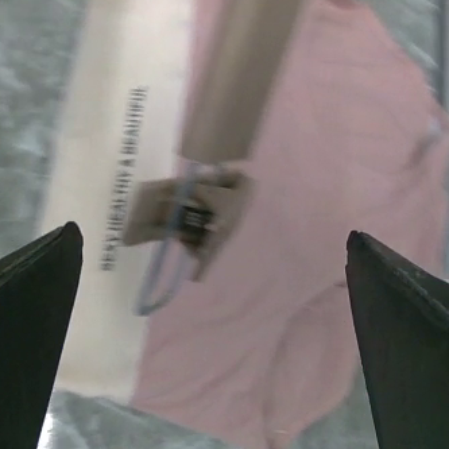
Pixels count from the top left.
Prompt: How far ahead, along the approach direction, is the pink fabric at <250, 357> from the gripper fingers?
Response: 0.048 metres

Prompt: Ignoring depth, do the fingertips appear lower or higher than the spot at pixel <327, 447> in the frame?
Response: higher

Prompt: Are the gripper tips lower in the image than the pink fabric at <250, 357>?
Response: no

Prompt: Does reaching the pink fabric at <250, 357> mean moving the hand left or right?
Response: right

